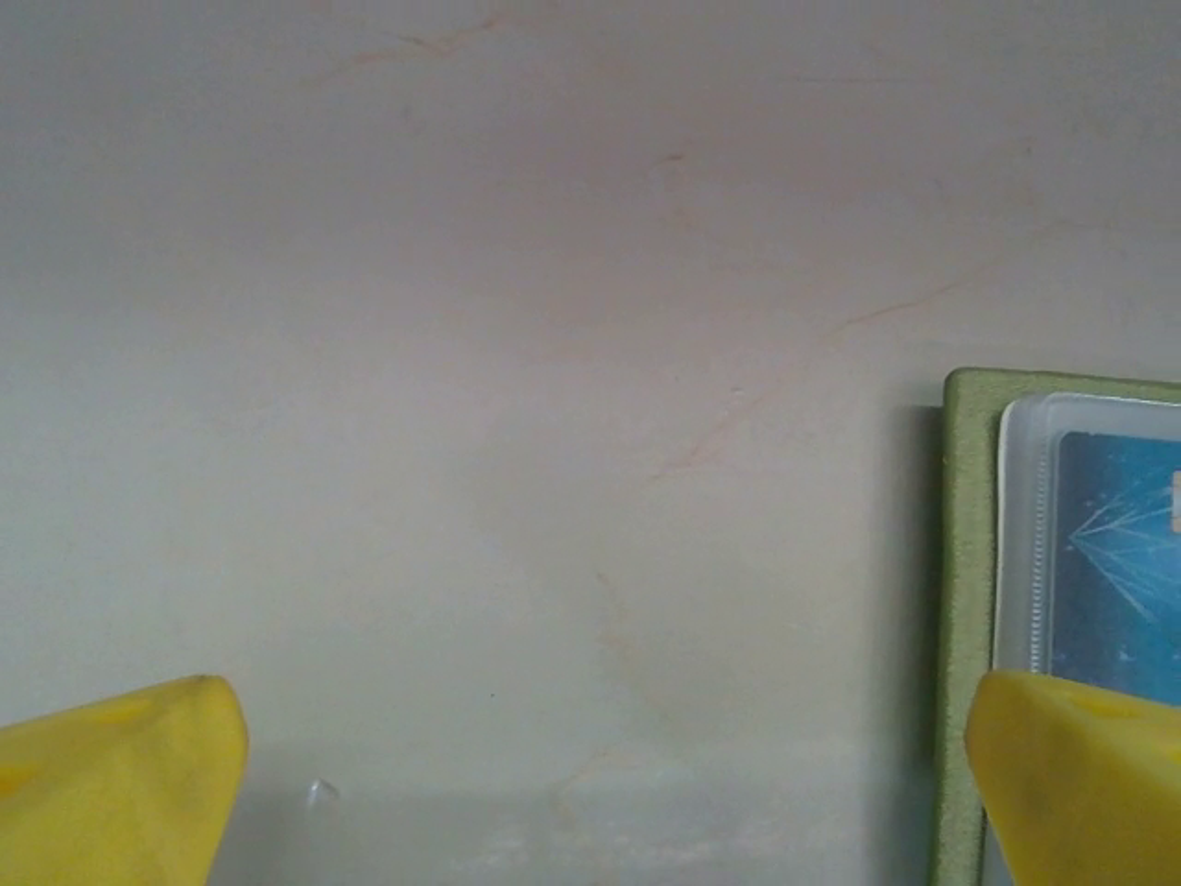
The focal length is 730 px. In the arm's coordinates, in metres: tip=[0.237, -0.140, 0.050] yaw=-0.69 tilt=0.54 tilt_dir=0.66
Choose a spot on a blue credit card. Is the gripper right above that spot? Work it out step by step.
Blue credit card: pixel (1117, 490)
Where the gripper would land: (576, 654)
Offset right in the picture: about 0.091 m
Offset up in the picture: about 0.027 m
Picture right, in the arm's axes = (cos(yaw), sin(yaw)) = (cos(-0.69), sin(-0.69)) = (0.771, -0.637)
Picture up, in the arm's axes = (-sin(yaw), cos(yaw)) = (0.637, 0.771)
Move = offset right * picture right + offset up * picture up = 0.091 * (0.771, -0.637) + 0.027 * (0.637, 0.771) = (0.087, -0.037) m
Target = tip + move = (0.237, -0.140) + (0.087, -0.037) = (0.324, -0.177) m
Length of the move = sqrt(0.087^2 + (-0.037)^2) = 0.095 m
Lined up (within 0.02 m)? 0.095 >= 0.02, so no
